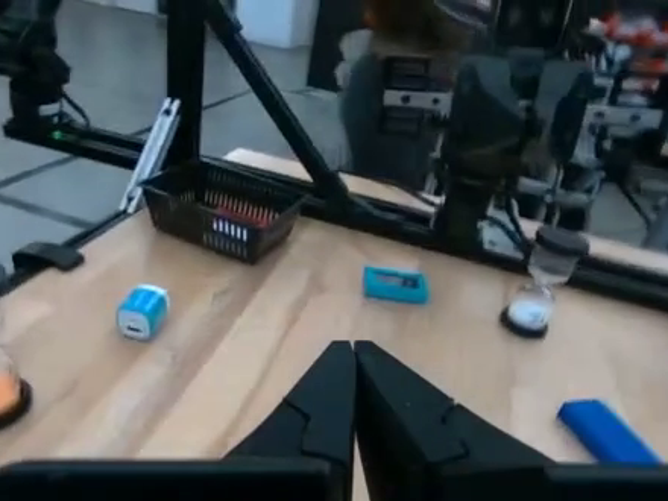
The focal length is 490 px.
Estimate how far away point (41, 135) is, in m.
0.701
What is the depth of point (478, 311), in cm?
49.7
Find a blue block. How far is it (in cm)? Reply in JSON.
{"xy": [606, 434], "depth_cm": 35.0}
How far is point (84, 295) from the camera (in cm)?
42.8
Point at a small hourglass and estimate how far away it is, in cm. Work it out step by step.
Pixel: (562, 248)
Edges: (516, 334), (568, 231)
Span in the image = √((568 - 516)² + (334 - 231)²) = 115 px
Physical span ≈ 10.7 cm
Distance = focal length · physical span / span in the image = 490 · 10.7 / 115 = 45.6 cm
